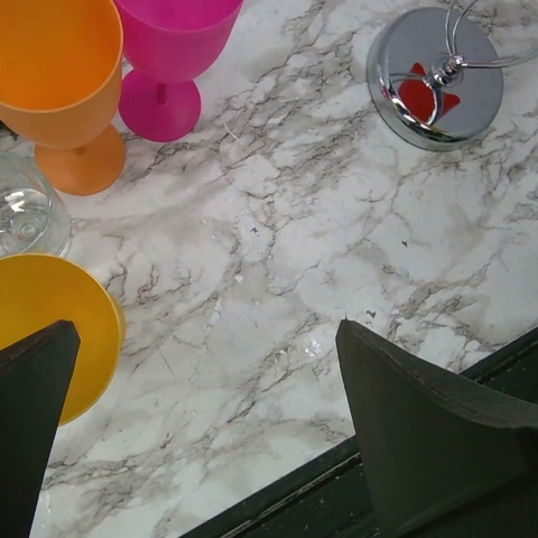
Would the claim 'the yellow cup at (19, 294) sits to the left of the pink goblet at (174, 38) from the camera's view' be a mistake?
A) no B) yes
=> A
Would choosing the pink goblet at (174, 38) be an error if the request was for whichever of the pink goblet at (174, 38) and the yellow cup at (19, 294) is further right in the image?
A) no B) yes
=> A
